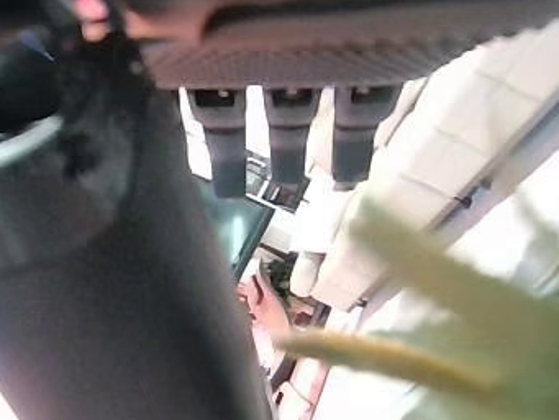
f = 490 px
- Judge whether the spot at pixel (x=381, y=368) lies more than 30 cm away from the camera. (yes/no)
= No
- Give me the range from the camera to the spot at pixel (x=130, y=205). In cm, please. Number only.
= 5.9
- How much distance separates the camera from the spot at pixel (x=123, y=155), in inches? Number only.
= 2.2
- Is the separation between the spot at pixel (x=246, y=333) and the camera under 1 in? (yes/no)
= No
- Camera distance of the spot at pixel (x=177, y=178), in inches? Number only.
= 2.6
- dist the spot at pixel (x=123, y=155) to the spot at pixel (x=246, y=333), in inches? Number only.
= 1.7
